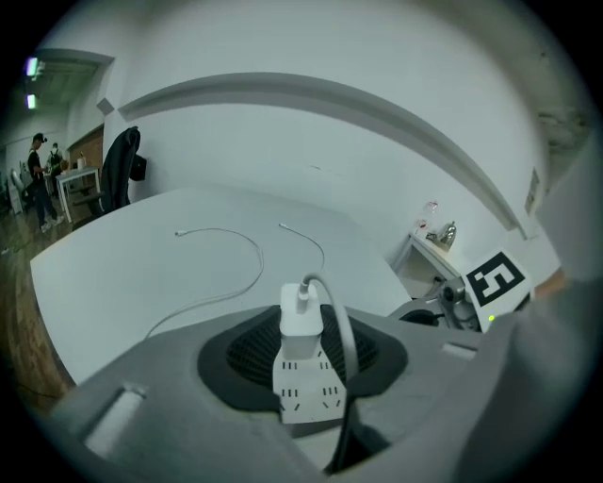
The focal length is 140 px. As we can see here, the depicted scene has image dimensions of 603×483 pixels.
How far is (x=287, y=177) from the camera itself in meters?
0.949

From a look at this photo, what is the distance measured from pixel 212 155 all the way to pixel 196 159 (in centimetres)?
18.2

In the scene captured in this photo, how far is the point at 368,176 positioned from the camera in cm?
87.8

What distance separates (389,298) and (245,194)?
815 mm

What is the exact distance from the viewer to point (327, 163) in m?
0.879

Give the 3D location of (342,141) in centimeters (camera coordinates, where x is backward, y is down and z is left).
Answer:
(-80.4, -63.8, -27.3)

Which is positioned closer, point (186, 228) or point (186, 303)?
point (186, 303)

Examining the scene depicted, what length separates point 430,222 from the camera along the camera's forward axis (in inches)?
36.48

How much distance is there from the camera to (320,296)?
257 millimetres

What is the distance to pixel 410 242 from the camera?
3.282 feet

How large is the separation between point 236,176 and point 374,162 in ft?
3.279

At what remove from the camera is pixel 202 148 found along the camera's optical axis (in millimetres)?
902

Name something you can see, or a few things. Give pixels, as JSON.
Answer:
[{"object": "power strip", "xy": [303, 391]}, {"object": "white lead", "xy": [347, 334]}, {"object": "charger", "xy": [301, 320]}]

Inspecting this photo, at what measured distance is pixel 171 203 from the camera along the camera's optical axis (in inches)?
18.05

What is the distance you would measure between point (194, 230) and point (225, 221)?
0.111m

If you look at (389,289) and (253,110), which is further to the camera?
(253,110)

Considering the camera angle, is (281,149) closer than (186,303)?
No

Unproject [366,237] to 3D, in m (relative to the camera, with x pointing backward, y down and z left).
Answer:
(-0.620, -0.009, -0.306)
